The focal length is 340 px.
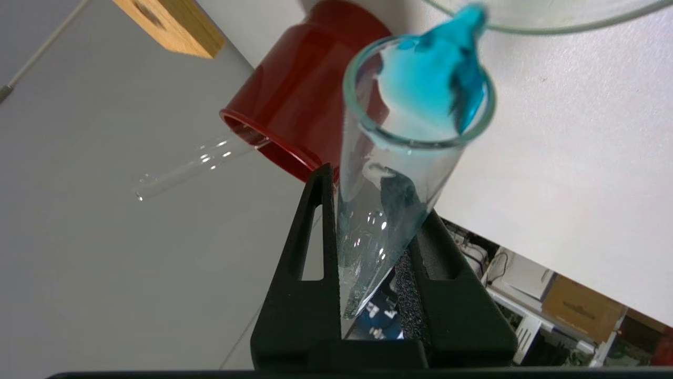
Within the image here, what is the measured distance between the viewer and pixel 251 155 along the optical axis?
44.0 cm

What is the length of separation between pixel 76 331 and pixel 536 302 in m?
2.91

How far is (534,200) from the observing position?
0.869 feet

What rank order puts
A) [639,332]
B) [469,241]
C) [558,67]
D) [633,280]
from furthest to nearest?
[469,241], [639,332], [633,280], [558,67]

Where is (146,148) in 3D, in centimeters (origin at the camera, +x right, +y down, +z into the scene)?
(-18.8, -3.9, 34.0)

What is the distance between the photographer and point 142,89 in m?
0.32

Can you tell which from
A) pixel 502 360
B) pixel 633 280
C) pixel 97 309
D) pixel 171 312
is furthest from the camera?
pixel 171 312

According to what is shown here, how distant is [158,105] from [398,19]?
0.26m

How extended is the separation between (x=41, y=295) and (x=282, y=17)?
33.8 cm

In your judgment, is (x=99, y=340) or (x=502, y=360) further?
(x=99, y=340)

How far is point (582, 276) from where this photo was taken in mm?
344

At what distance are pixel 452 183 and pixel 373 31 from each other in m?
0.20

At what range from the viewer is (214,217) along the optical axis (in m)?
0.44

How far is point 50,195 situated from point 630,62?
1.310 feet

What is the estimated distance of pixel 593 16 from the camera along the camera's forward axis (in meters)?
0.12

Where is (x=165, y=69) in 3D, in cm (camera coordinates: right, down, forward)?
(-16.1, -11.3, 32.4)

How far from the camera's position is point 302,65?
17.7cm

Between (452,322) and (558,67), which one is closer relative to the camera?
(452,322)

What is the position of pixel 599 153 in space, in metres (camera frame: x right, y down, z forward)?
(0.139, -0.018, 0.175)

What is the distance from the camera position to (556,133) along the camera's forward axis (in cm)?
18.2

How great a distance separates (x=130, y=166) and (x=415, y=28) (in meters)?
0.30

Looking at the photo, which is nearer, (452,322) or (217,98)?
(452,322)

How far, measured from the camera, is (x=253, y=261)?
1.714ft
